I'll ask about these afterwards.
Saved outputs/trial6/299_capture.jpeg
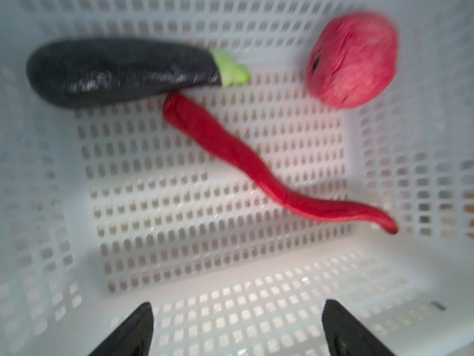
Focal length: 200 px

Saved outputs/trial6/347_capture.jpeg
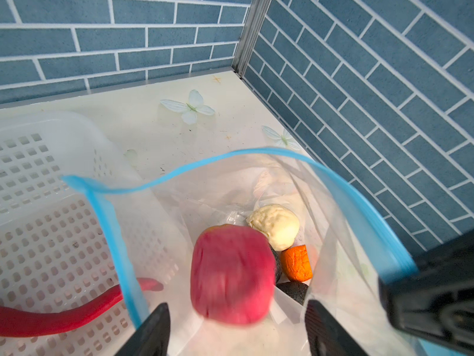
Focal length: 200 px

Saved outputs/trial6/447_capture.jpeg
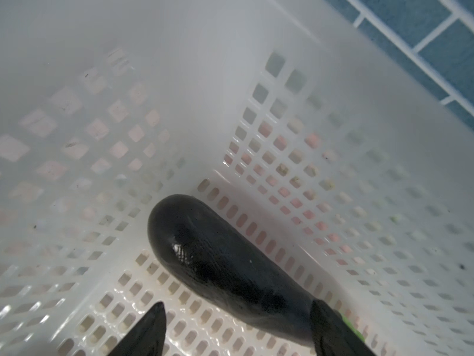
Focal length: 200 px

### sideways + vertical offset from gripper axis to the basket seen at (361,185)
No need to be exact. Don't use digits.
Right by six centimetres and up by five centimetres

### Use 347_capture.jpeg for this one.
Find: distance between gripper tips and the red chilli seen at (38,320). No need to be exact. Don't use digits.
Twenty-five centimetres

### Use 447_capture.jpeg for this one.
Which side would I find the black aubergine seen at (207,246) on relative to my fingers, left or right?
Left

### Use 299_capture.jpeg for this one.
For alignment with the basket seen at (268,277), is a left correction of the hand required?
Nope

